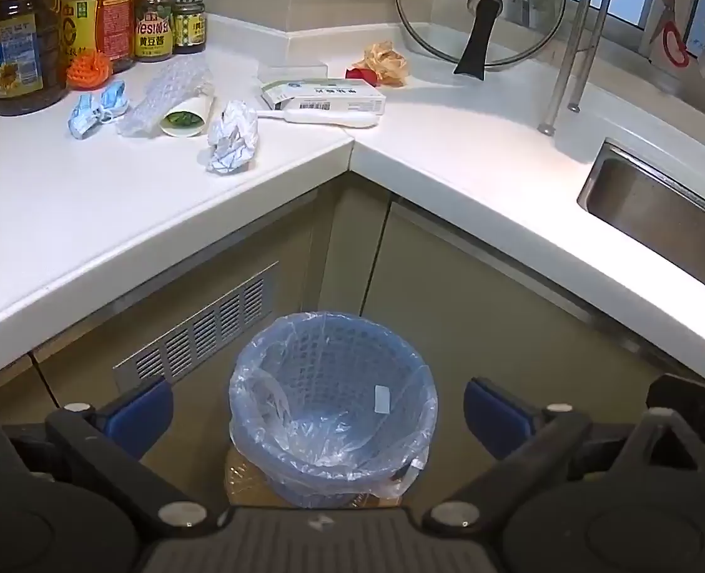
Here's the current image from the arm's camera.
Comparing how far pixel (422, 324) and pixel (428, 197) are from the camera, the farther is pixel (422, 324).
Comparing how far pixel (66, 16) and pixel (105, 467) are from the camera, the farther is pixel (66, 16).
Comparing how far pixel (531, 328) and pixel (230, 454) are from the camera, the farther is pixel (230, 454).
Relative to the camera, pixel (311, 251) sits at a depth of 0.59 m.
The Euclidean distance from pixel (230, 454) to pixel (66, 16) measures 0.68 m.
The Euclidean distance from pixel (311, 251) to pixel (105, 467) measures 0.53 m.
